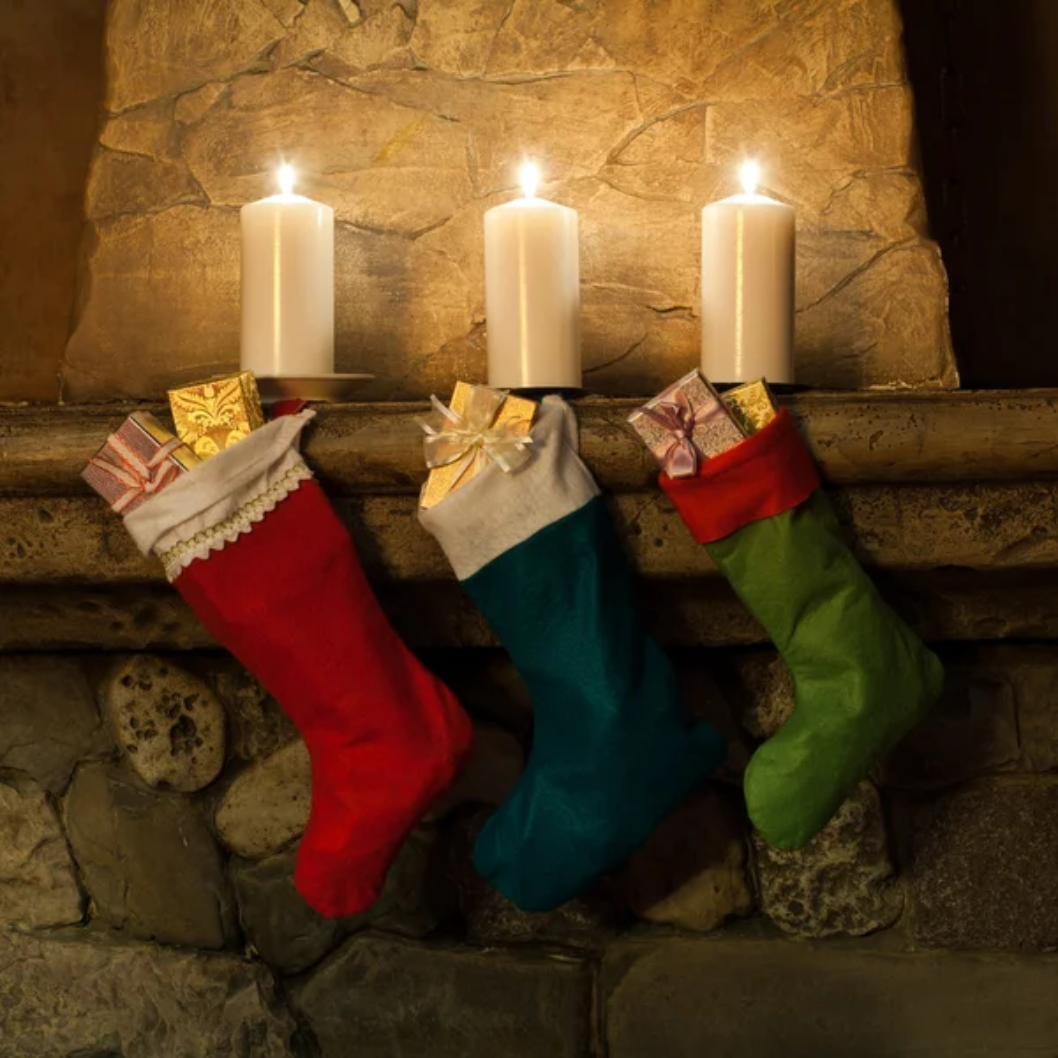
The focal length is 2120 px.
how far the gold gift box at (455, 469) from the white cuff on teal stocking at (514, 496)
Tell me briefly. Roughly 0.05 m in a straight line.
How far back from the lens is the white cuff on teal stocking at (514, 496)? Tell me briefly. About 1.54 m.
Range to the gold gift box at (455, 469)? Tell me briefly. About 1.55 m from the camera.
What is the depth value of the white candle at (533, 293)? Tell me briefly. 1.58 m, roughly.
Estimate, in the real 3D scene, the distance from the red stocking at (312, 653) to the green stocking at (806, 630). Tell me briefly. 0.36 m or so.
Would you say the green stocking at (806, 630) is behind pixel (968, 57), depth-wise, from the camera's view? nope
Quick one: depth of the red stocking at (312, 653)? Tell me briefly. Somewhere near 1.56 m.
